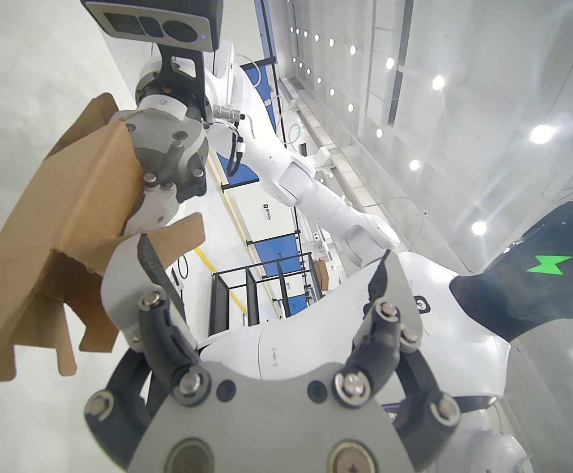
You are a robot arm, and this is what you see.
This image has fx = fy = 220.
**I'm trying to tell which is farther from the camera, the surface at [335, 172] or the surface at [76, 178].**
surface at [335, 172]

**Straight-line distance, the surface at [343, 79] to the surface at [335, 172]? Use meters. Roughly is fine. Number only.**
2.3

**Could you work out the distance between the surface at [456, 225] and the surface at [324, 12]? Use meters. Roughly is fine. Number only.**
5.8

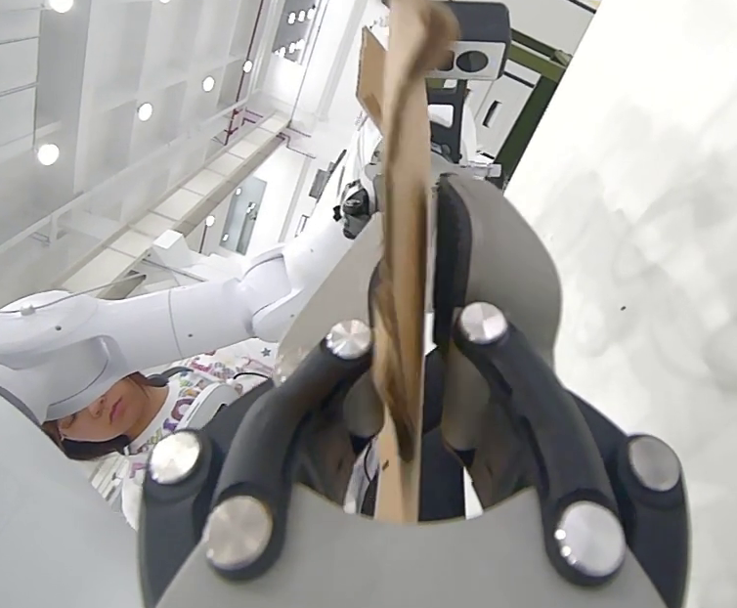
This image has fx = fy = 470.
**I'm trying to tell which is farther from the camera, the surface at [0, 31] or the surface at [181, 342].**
surface at [0, 31]

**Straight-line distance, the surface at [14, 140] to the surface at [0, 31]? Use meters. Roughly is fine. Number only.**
1.0

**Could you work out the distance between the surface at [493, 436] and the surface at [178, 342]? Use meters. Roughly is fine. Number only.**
0.6

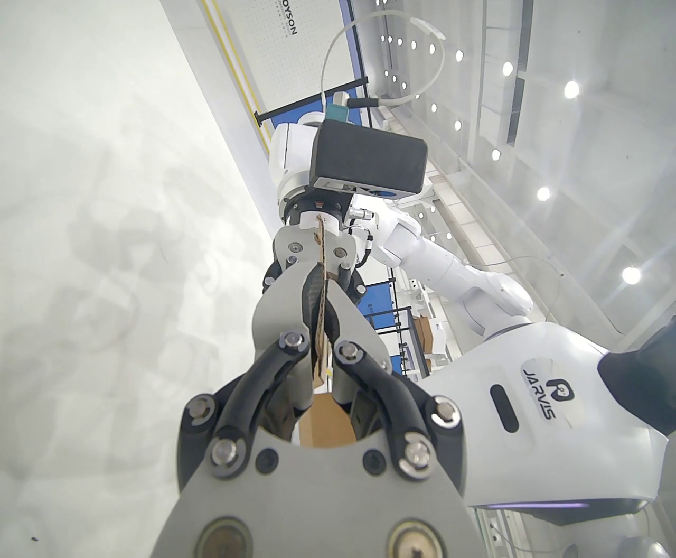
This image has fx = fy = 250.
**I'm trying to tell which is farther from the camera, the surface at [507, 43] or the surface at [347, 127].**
surface at [507, 43]

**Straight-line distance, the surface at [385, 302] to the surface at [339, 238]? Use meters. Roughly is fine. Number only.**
4.0

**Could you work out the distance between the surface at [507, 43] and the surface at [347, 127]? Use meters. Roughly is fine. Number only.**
5.5

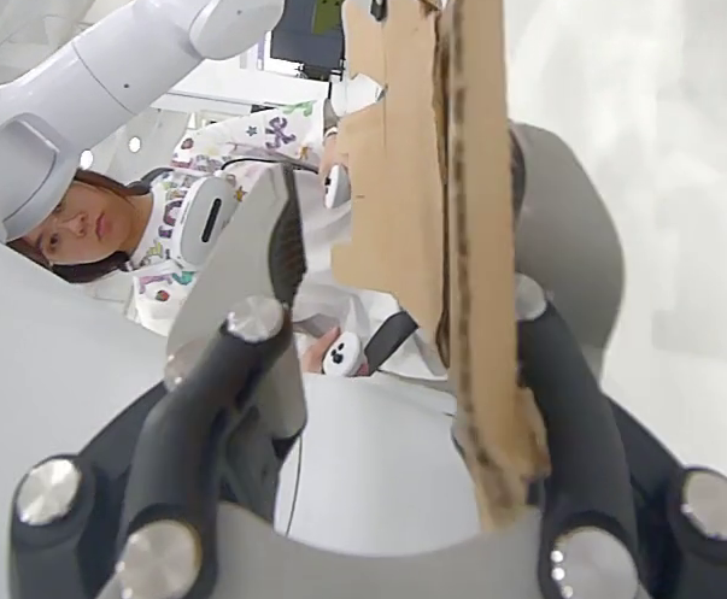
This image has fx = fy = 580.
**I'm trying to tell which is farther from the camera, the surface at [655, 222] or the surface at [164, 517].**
surface at [655, 222]

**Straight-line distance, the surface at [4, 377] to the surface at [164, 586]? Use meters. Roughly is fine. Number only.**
0.4

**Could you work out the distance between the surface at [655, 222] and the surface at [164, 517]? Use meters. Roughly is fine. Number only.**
0.3

